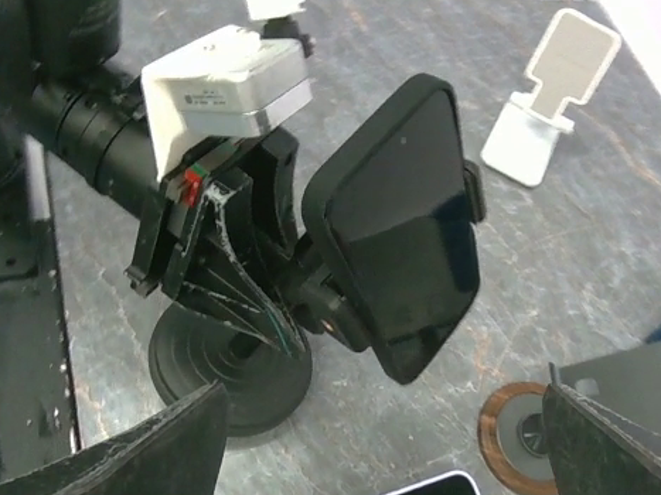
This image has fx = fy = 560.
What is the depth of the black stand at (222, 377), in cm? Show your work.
Actual span ≈ 10.7 cm
Edges: (148, 357), (302, 400)
Span in pixels = √((302 - 148)² + (400 - 357)²) = 160 px
Depth = focal length × actual span / span in pixels = 560 × 10.7 / 160 = 37.5 cm
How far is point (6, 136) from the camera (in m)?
0.395
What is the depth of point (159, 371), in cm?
36.5
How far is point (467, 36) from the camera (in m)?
0.660
